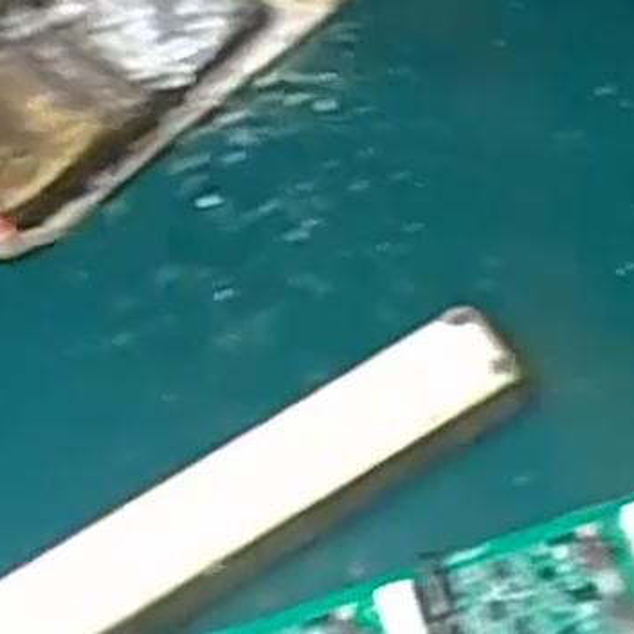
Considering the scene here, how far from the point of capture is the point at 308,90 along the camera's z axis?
40.9 cm

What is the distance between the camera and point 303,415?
0.323 m

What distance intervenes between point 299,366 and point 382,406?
0.036 m

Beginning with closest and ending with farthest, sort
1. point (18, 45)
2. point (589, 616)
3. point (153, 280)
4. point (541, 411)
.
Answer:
point (589, 616)
point (541, 411)
point (153, 280)
point (18, 45)

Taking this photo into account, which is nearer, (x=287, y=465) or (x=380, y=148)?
(x=287, y=465)

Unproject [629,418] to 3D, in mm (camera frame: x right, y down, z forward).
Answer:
(82, 27, 328)

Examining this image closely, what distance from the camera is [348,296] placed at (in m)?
0.361

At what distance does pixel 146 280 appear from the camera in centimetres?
37.6

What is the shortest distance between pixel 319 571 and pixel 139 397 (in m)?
0.074

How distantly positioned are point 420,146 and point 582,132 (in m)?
0.049

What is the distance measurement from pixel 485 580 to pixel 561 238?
0.350 ft

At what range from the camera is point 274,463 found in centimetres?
31.7

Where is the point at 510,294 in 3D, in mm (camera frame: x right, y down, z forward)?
(54, -6, 354)

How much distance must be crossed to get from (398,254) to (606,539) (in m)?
0.106

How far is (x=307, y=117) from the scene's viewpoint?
0.404 metres

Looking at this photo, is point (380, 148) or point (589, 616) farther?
point (380, 148)

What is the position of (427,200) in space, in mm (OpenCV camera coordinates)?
(33, -34, 378)

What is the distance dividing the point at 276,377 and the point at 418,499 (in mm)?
54

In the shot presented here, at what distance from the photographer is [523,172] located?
0.376 m

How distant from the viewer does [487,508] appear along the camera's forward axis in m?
0.319

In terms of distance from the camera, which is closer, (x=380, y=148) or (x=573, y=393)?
(x=573, y=393)

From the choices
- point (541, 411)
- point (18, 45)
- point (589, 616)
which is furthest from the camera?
point (18, 45)

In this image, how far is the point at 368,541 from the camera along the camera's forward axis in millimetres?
317
